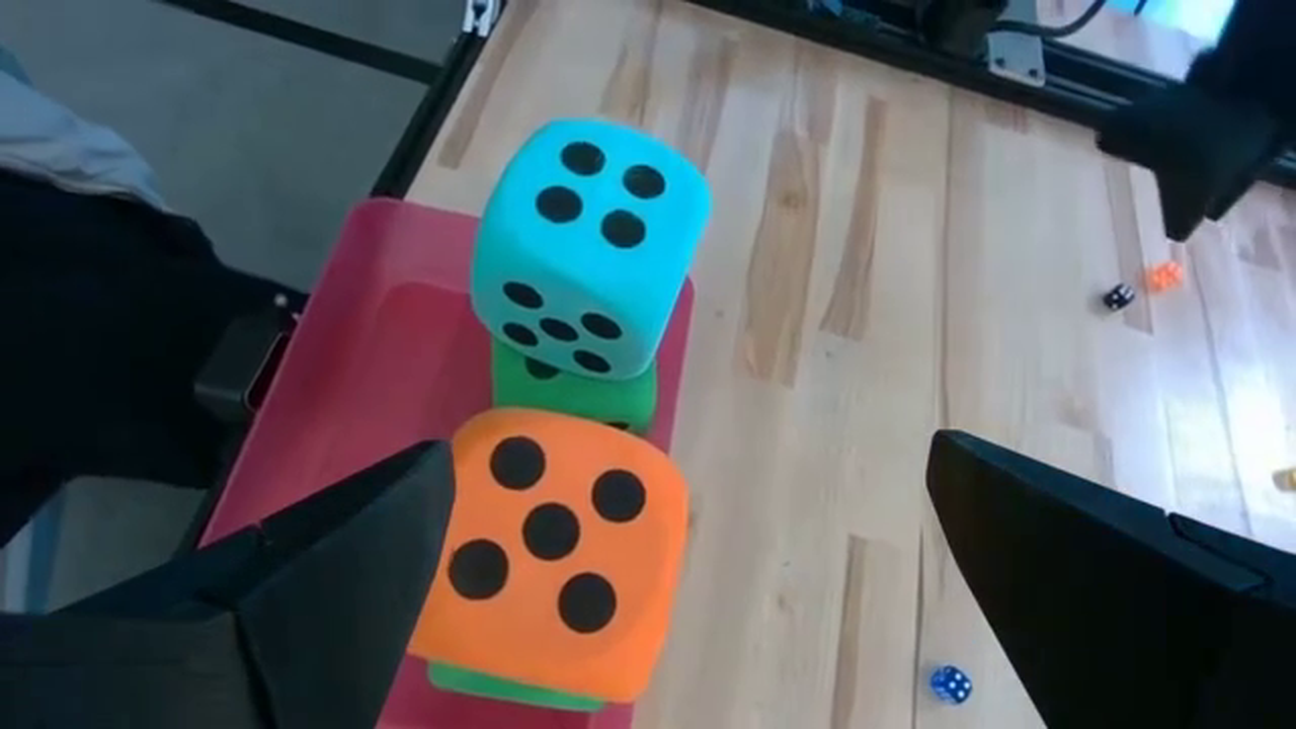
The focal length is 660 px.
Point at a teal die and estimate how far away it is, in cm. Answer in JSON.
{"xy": [596, 213], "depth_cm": 24.7}
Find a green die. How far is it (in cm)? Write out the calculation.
Location: (533, 385)
Edges: (492, 377), (655, 398)
Apparent span = sqrt((655 - 492)**2 + (398 - 377)**2) = 164 px
True span ~ 7.7 cm
Depth = focal length * true span / apparent span = 660 * 7.7 / 164 = 31.0 cm
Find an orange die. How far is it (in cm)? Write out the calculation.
Location: (547, 608)
Edges: (529, 682), (583, 421)
Apparent span = sqrt((583 - 529)**2 + (682 - 421)**2) = 267 px
True span ~ 7.7 cm
Depth = focal length * true span / apparent span = 660 * 7.7 / 267 = 19.0 cm
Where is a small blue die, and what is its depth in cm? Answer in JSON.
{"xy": [952, 685], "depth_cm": 34.5}
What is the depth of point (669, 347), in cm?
34.8
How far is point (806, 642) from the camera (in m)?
0.349
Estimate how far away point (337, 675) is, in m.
0.074
